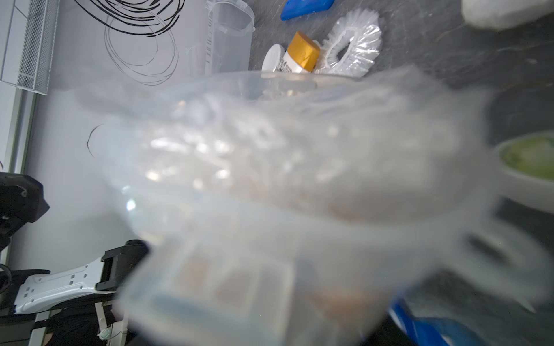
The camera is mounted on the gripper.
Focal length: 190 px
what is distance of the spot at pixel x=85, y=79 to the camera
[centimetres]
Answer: 54.2 cm or so.
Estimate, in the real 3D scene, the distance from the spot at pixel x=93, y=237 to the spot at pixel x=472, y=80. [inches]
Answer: ~34.2 in
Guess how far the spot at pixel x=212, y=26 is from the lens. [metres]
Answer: Maybe 0.328 m.
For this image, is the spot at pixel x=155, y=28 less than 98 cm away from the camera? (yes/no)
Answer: Yes
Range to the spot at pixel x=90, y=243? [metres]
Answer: Around 0.604 m.
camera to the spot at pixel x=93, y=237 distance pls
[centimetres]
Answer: Close to 60.7 cm.
